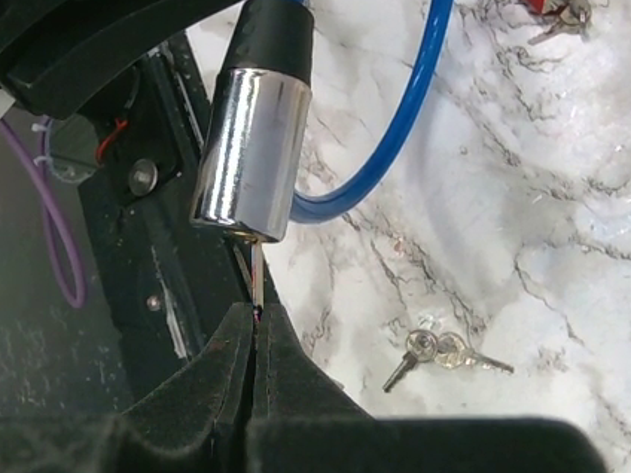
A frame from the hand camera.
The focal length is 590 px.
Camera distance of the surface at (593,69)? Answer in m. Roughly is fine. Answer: 0.32 m
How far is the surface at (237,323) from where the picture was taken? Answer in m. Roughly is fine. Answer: 0.12 m
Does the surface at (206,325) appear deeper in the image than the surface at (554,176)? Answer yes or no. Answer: yes
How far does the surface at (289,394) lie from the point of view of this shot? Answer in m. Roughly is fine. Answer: 0.09 m
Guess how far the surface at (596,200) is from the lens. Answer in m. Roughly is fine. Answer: 0.31 m
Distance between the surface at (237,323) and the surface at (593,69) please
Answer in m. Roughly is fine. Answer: 0.28 m
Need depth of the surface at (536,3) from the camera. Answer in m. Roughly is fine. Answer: 0.32 m
